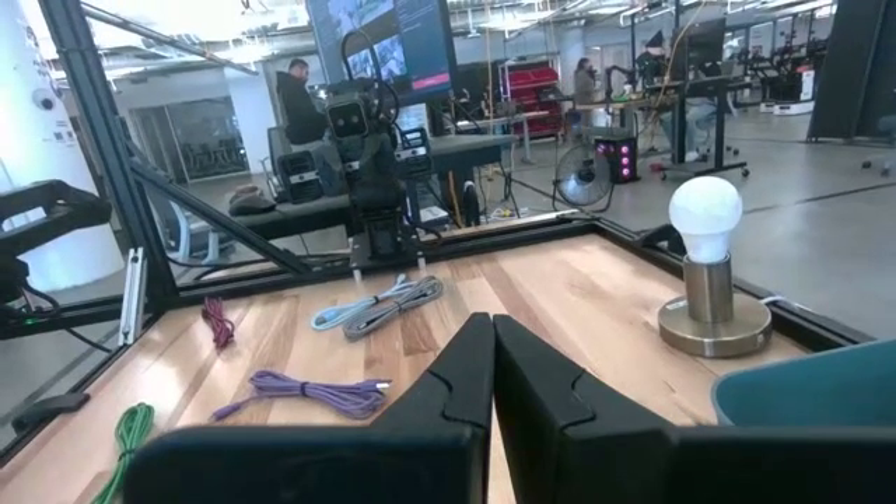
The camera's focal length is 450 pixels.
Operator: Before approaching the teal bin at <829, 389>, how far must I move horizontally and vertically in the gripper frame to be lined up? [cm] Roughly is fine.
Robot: 22 cm right and 12 cm down.
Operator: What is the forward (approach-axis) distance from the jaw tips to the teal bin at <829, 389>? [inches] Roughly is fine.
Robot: 5 in.
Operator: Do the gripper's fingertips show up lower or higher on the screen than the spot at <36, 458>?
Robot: Higher.
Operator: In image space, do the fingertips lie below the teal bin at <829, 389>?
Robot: No.
